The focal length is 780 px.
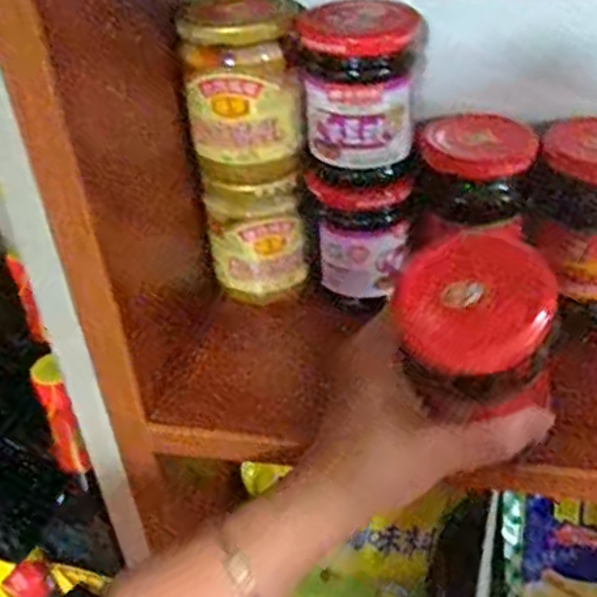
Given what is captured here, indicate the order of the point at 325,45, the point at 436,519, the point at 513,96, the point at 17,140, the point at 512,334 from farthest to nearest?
the point at 436,519, the point at 513,96, the point at 325,45, the point at 17,140, the point at 512,334

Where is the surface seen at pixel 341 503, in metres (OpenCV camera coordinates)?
(0.019, 0.089, 0.342)

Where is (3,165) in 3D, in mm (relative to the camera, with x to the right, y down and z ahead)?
(-127, -57, 340)

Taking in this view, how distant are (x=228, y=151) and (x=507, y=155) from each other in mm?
154

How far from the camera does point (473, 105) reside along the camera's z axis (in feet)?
1.499

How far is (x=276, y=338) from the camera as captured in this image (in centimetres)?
52.4

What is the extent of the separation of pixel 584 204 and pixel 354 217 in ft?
0.425

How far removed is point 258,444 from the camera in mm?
418

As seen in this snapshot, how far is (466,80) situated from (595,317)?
16.1cm

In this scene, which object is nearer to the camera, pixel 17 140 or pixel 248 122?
pixel 17 140

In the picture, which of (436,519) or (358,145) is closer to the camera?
(358,145)

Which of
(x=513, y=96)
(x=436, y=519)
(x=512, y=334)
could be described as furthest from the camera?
(x=436, y=519)

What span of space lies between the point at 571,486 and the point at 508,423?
0.076 m

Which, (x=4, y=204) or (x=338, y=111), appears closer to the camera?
(x=4, y=204)

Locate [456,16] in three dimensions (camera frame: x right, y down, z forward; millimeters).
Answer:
(88, -157, 428)

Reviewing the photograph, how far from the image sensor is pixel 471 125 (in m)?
0.449

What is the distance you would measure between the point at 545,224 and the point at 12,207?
0.280 m

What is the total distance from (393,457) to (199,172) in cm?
22.2

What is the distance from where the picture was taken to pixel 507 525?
1.965ft

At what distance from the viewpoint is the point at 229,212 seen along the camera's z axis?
0.467 m

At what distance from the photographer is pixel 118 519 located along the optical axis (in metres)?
0.473

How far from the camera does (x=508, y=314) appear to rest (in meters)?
0.305

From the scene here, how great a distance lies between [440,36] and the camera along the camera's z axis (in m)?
0.434
